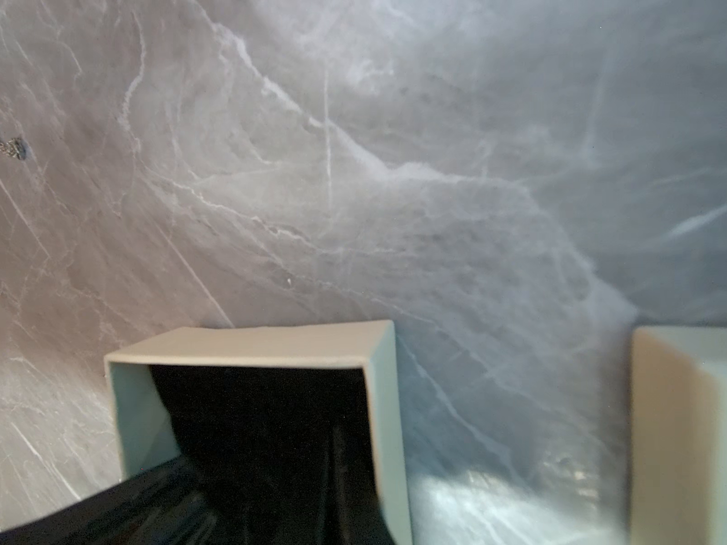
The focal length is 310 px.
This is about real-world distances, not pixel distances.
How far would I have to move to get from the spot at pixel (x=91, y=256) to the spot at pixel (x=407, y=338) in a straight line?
6 inches
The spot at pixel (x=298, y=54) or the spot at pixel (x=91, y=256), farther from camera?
The spot at pixel (x=91, y=256)
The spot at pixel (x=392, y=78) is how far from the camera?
3 inches
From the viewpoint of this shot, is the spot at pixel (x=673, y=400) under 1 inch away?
No
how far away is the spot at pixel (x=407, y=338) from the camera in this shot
4 inches
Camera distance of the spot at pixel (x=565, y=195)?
3 inches
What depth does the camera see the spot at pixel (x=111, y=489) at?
3 inches
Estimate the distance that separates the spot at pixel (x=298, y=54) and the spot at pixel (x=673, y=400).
5 inches
